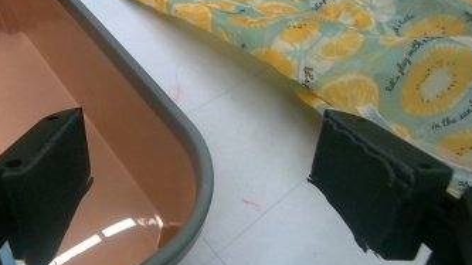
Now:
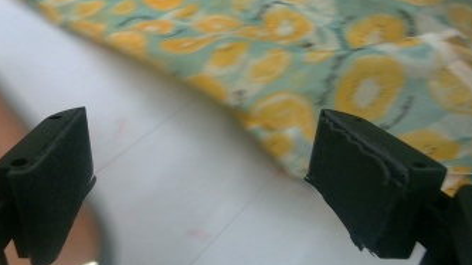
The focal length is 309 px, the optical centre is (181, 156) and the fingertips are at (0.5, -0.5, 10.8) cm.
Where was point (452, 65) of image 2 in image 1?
out of view
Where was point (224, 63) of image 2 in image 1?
[295, 38]
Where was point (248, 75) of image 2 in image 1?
[319, 53]
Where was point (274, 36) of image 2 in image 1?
[340, 22]
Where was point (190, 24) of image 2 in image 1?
[250, 7]
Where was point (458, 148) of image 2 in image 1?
out of view
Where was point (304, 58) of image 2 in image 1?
[379, 41]
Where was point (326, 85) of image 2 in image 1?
[400, 70]
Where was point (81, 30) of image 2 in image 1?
out of view
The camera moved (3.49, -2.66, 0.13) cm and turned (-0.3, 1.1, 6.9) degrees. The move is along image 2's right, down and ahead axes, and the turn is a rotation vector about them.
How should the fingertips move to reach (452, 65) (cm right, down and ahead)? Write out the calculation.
Match in image 1: out of view, so can't triangulate
Depth by eye ≈ 19.6 cm
Right of the camera ≈ 17.4 cm
Down from the camera ≈ -5.8 cm
From the fingertips = (right, down, depth) - fingertips = (17.4, -5.8, 19.6) - (0.5, -0.5, 10.8) = (16.9, -5.3, 8.8) cm
Is that point where the fingertips would close? no
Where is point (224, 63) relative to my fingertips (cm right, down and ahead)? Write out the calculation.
Match in image 1: (295, 38)
Lens distortion: small
Without the rotation = (295, 38) rotated by (0.3, -1.1, -6.9) degrees = (274, 24)
Parallax in x = 274 - 224 = 50 px
Pixels from centre = 274 - 181 = 93 px
Depth = (focal length · move right - pixels from centre · move ahead) / parallax = (309 · 3.49 - 93 · 0.13) / 50 = (1078.41 - 12.09) / 50 = 1066.32 / 50 = 21.3 cm
Right of the camera = (x - centre x) · depth / focal length = (224 - 181) · 21.3 / 309 = 3.0 cm
Down from the camera = (y - centre y) · depth / focal length = (63 - 156) · 21.3 / 309 = -6.4 cm
From the fingertips = (right, down, depth) - fingertips = (3.0, -6.4, 21.3) - (0.5, -0.5, 10.8) = (2.5, -5.9, 10.5) cm
Is that point where the fingertips would close? no
